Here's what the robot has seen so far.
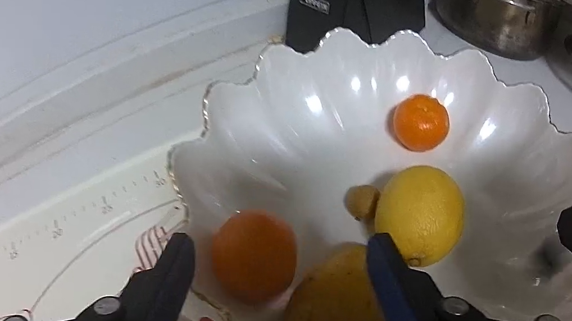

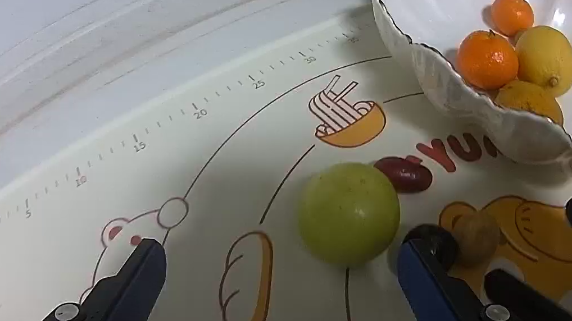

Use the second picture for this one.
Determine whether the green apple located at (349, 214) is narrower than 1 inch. No
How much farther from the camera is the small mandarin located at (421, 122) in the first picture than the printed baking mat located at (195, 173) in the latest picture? 1.5 inches
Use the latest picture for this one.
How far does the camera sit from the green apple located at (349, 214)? 5.4 inches
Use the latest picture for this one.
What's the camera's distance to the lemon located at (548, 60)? 7.2 inches
